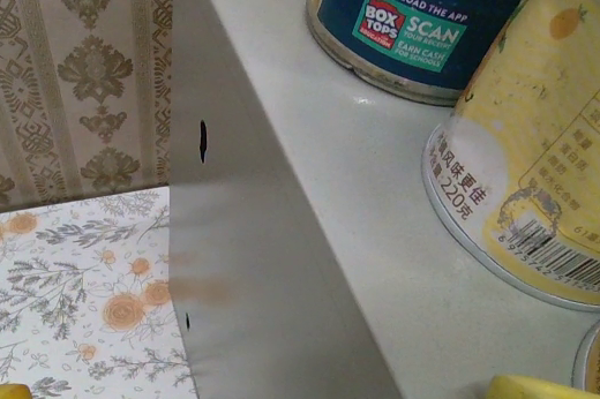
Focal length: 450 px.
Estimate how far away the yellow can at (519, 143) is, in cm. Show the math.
Real size ~ 6.6 cm
Edge pixels: (519, 5), (519, 286)
Size in the image = 286 - 5 = 281 px
Distance from the camera = focal length * real size / size in the image = 450 * 6.6 / 281 = 10.6 cm
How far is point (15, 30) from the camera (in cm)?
37.2
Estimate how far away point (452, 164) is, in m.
0.119
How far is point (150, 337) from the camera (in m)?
0.452
